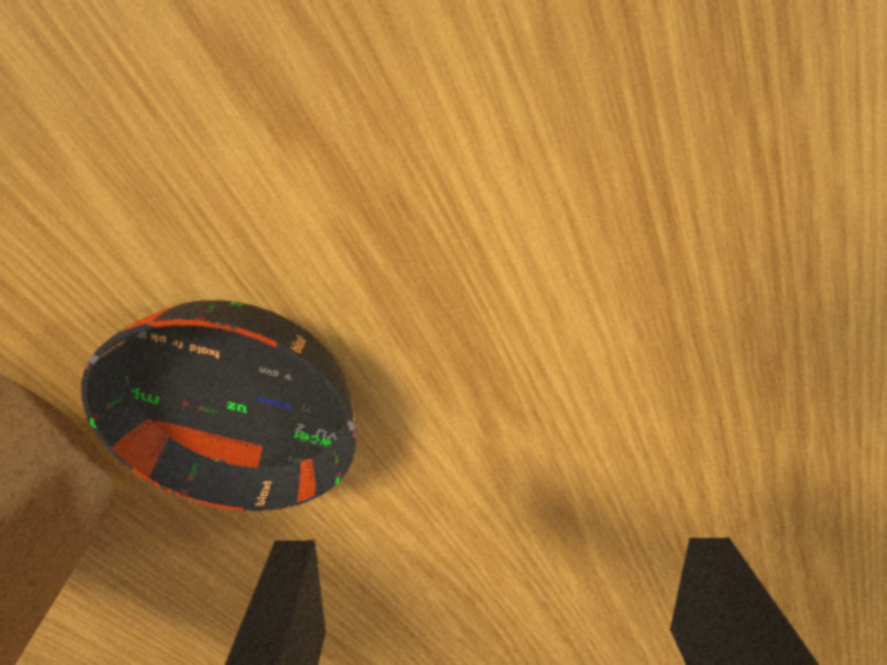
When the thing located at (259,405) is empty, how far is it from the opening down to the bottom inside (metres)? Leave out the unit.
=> 0.01
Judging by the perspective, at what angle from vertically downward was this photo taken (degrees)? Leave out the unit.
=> 36
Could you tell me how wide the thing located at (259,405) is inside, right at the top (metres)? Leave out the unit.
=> 0.06
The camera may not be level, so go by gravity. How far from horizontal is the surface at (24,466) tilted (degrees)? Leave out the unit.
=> 90
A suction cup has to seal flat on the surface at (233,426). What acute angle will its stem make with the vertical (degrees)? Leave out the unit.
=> 0
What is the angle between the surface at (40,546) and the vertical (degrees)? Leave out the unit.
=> 0
